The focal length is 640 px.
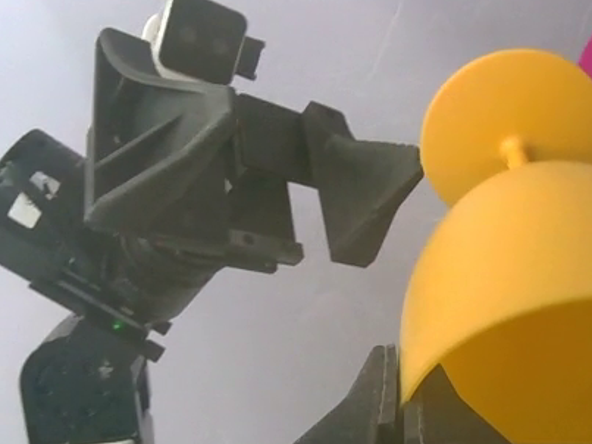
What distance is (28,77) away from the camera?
0.666m

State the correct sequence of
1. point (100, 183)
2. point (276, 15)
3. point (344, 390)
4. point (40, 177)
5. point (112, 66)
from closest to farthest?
point (100, 183), point (112, 66), point (40, 177), point (276, 15), point (344, 390)

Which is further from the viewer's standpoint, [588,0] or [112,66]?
[588,0]

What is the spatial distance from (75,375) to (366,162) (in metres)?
0.195

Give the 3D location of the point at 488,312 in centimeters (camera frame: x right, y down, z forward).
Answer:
(3.2, 1.5, 10.3)

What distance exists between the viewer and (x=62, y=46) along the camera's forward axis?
0.663m

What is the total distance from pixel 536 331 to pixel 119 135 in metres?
0.199

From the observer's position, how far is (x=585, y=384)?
0.156 m

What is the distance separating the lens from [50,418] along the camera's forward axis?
36.2cm

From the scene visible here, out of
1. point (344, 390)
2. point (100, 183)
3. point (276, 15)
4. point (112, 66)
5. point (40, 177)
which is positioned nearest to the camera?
point (100, 183)

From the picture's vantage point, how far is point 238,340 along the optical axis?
2.379 ft

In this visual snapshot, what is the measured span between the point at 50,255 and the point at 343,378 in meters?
0.454

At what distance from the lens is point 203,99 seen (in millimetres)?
251

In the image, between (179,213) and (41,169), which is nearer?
(179,213)

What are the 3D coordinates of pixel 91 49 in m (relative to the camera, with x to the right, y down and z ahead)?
(-0.189, -0.162, 0.666)

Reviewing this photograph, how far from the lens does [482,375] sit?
160mm

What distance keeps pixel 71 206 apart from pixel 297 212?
14.40 inches

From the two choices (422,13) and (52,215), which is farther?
(422,13)

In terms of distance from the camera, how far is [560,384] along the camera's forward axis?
158 mm

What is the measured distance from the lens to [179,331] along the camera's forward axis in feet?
2.356

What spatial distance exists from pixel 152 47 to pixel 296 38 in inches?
13.33

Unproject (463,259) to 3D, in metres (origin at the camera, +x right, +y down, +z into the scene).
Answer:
(0.034, 0.008, 0.127)

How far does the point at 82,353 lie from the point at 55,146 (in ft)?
0.361
